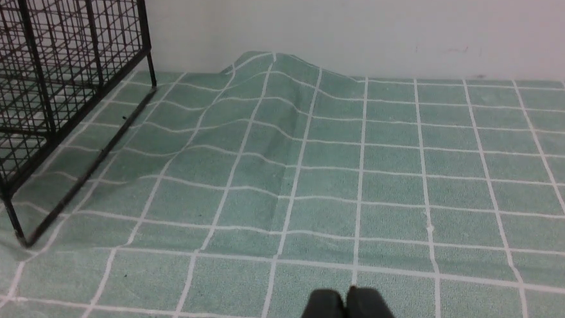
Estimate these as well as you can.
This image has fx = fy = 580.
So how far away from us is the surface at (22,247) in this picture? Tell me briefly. Close to 0.372 m.
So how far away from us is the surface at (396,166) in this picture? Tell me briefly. Close to 0.443 m.
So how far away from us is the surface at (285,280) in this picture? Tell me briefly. Close to 0.342 m.
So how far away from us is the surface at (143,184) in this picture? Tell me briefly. Close to 0.427 m.
